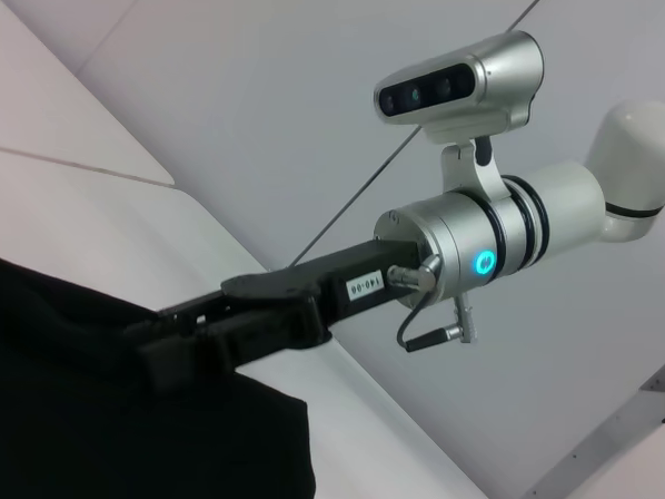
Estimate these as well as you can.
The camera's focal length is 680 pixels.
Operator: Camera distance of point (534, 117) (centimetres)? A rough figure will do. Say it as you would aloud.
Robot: Seventy-nine centimetres
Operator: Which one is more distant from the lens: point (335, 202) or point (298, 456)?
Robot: Point (335, 202)
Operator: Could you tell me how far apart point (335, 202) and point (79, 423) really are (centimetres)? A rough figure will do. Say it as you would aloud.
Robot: Fifty-six centimetres
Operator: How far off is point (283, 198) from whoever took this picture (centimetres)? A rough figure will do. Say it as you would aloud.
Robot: Eighty-six centimetres
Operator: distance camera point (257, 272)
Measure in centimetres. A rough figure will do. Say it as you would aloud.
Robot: Eighty centimetres
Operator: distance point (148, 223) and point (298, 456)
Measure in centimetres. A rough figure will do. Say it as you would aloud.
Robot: Twenty-nine centimetres
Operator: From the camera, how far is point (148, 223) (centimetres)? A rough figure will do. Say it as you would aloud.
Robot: Sixty-four centimetres
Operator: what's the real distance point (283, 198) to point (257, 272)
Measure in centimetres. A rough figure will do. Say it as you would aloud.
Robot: Eleven centimetres
